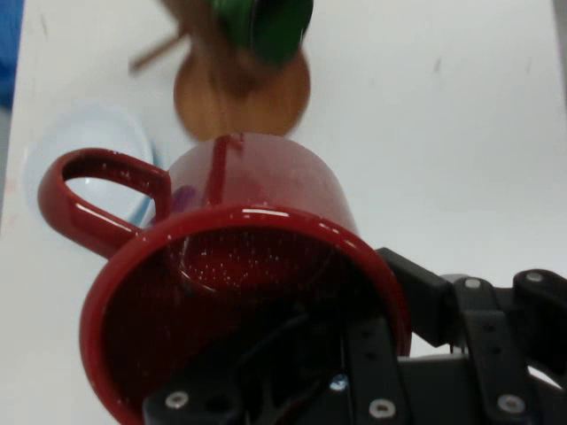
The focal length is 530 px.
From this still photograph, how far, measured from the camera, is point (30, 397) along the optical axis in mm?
567

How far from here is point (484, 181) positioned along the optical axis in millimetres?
491

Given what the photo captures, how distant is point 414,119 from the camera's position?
0.518 m

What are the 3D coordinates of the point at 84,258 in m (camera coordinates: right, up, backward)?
(-0.216, -0.051, -0.583)

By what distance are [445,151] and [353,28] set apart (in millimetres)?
160

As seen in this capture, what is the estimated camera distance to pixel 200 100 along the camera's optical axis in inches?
22.12

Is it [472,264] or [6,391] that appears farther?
[6,391]

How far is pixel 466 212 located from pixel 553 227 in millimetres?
72

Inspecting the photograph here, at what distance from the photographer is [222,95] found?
55.6cm

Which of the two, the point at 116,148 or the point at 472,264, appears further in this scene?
the point at 116,148

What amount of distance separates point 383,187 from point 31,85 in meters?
0.437

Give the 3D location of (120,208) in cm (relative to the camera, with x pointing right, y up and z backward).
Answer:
(-17.0, 0.4, -56.1)

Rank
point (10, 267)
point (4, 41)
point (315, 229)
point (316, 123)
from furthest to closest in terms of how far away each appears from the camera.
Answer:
1. point (4, 41)
2. point (10, 267)
3. point (316, 123)
4. point (315, 229)

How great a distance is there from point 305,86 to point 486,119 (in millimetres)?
175

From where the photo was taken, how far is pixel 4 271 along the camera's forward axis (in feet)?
1.994

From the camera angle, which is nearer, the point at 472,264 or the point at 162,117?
the point at 472,264

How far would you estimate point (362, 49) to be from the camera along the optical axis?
1.785 ft

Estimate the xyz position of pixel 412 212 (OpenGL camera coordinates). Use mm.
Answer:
(120, -1, -503)

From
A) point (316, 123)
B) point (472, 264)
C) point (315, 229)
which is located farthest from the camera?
point (316, 123)

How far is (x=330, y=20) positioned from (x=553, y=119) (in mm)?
237

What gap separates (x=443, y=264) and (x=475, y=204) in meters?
0.061

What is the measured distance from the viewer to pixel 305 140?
0.540 m

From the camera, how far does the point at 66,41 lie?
0.646m
